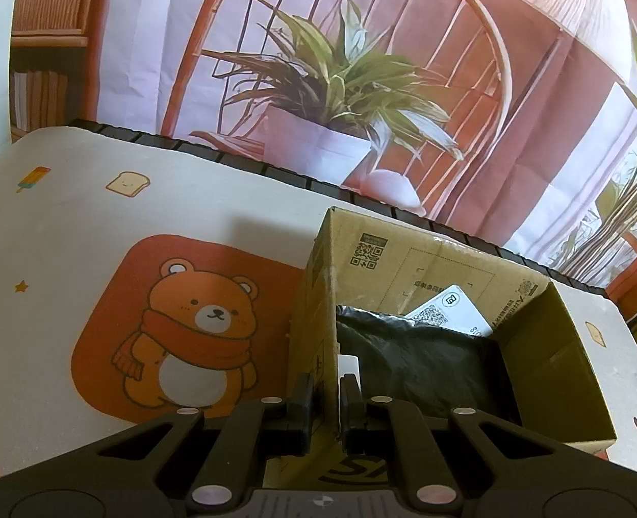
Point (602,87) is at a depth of 35.3 centimetres.
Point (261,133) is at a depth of 47.4 centimetres.
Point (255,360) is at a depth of 25.9 centimetres.
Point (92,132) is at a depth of 42.9 centimetres.
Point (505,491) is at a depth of 5.1 centimetres.
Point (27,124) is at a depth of 45.7 centimetres.
